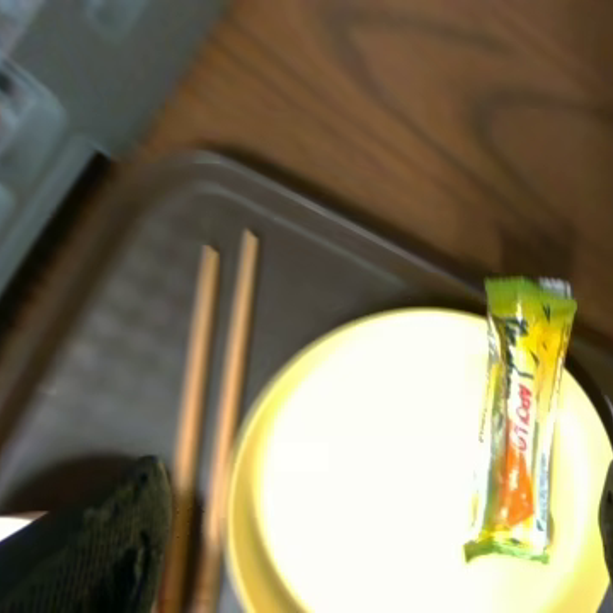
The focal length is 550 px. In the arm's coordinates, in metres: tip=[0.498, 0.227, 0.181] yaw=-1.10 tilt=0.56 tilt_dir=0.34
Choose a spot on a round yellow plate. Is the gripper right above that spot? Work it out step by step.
Round yellow plate: at (355, 452)
Spot straight below the gripper: (349, 418)
Gap right in the image ≈ 0.003 m
Gap up in the image ≈ -0.017 m
Image right, in the arm's axes = (cos(yaw), sin(yaw)) = (cos(-1.10), sin(-1.10)) = (0.454, -0.891)
Image up, in the arm's axes = (-sin(yaw), cos(yaw)) = (0.891, 0.454)
Move = gap right × image right + gap up × image up = 0.003 × (0.454, -0.891) + (-0.017) × (0.891, 0.454) = (-0.014, -0.010) m
Target = tip + move = (0.498, 0.227) + (-0.014, -0.010) = (0.484, 0.217) m
Distance to move = √((-0.014)² + (-0.010)²) = 0.017 m
Lined up (within 0.02 m)? 0.017 < 0.02, so yes
